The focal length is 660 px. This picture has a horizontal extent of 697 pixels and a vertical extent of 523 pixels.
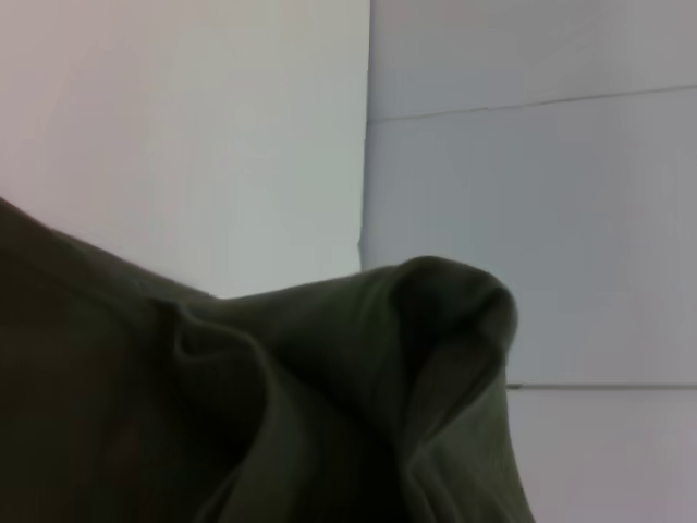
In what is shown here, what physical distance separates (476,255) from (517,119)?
0.187 metres

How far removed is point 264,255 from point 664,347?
0.479 m

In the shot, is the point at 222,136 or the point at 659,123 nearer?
the point at 222,136

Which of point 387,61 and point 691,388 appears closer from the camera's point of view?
point 691,388

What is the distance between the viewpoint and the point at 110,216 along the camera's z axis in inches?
12.64

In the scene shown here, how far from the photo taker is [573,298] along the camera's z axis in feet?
2.549

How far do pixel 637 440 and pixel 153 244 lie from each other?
590 millimetres

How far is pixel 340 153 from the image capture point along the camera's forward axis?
0.798 meters

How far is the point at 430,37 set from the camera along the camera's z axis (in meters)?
0.917

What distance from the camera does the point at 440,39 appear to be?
0.911 m

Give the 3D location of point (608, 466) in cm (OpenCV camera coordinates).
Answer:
(28.8, 21.7, 72.2)

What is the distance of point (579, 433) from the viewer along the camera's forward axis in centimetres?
73.8

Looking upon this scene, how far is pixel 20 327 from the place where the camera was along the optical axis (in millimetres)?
255

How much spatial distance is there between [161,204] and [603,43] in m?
0.688

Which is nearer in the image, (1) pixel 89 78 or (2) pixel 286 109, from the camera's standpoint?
(1) pixel 89 78

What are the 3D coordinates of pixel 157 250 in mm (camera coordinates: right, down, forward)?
(-100, -8, 362)

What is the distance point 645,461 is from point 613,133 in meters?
0.383

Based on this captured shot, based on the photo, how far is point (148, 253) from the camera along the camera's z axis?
0.353 metres

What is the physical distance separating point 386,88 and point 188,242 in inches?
23.04

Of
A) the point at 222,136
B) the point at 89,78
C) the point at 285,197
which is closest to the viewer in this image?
the point at 89,78

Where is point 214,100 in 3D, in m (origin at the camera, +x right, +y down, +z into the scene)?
(-0.085, -0.110, 0.447)

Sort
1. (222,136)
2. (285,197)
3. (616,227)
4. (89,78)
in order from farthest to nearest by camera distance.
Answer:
(616,227), (285,197), (222,136), (89,78)

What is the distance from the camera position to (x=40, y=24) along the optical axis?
0.281 m
